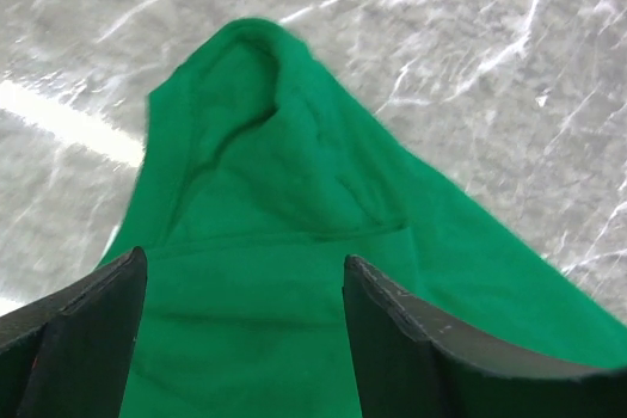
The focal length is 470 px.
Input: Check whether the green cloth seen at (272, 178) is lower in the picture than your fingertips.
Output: no
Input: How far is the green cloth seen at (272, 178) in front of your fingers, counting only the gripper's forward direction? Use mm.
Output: 85mm
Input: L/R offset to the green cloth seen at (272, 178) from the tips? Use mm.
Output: right 10mm
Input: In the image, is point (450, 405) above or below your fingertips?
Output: below
